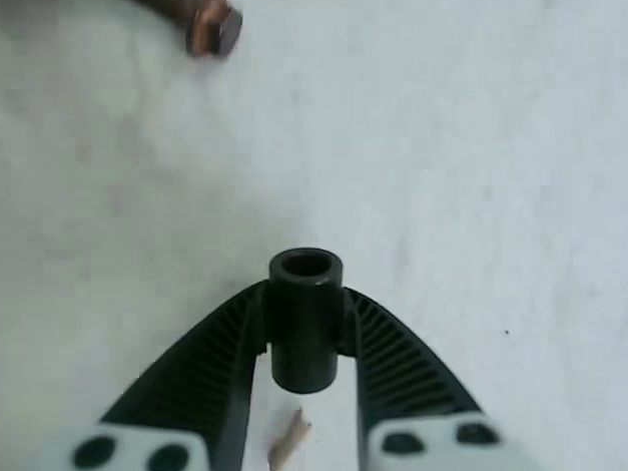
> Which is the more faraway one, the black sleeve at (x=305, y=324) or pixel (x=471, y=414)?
The black sleeve at (x=305, y=324)
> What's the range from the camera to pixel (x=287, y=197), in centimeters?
Around 15.0 cm
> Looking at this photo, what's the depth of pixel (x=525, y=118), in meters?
Around 0.153 m
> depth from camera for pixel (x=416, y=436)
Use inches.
Around 3.0 in
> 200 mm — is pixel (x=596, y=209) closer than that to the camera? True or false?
True
